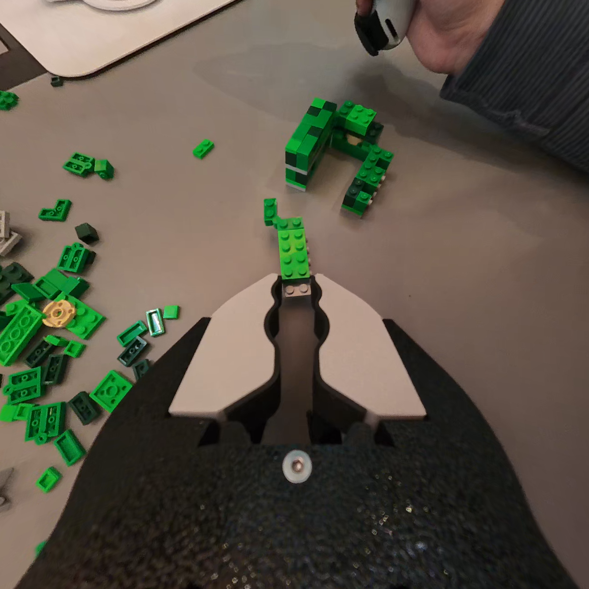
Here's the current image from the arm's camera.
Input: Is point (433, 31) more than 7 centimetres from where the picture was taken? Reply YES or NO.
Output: YES.
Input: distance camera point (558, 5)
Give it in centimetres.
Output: Point (558, 5) sits about 13 centimetres away.
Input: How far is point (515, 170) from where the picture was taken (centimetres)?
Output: Estimated at 19 centimetres.
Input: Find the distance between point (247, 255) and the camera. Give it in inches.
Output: Its depth is about 7 inches.
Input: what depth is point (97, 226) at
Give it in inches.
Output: Estimated at 7 inches.
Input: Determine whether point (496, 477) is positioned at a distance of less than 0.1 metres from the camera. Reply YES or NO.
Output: YES.
